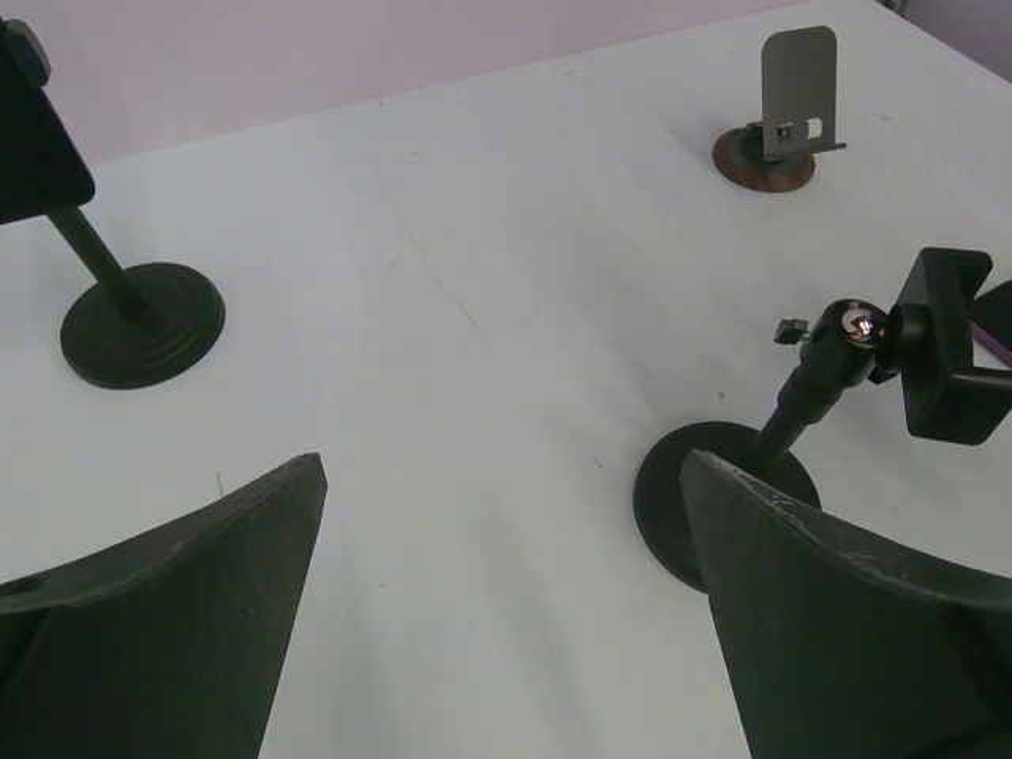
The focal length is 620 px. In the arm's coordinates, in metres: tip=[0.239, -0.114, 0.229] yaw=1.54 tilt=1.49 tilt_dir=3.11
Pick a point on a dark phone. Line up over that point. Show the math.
Dark phone: pixel (43, 173)
Where the gripper would land: (511, 654)
Error right in the image ≈ -0.251 m
Error up in the image ≈ 0.212 m
Image right, in the arm's axes = (cos(yaw), sin(yaw)) = (cos(1.54), sin(1.54)) = (0.031, 1.000)
Image up, in the arm's axes = (-sin(yaw), cos(yaw)) = (-1.000, 0.031)
Move = error right × image right + error up × image up = -0.251 × (0.031, 1.000) + 0.212 × (-1.000, 0.031) = (-0.220, -0.244) m
Goal = tip + move = (0.239, -0.114) + (-0.220, -0.244) = (0.019, -0.358) m
Distance to move = √((-0.220)² + (-0.244)²) = 0.329 m
Lined up before moving (within 0.02 m)? 0.329 ≥ 0.02, so no
